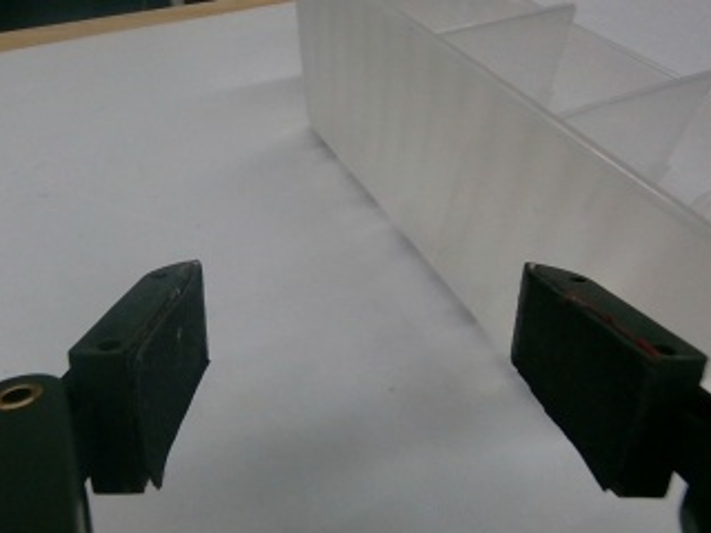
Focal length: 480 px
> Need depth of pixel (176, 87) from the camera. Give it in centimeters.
Approx. 29.6 cm.
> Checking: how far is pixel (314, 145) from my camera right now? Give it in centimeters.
Approx. 26.4 cm.
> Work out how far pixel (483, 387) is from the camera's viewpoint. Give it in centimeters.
Approx. 17.4 cm.
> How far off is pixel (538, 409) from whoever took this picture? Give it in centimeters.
Approx. 17.1 cm.
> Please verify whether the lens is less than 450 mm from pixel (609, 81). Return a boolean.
True
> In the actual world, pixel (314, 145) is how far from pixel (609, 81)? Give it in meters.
Approx. 0.153 m.
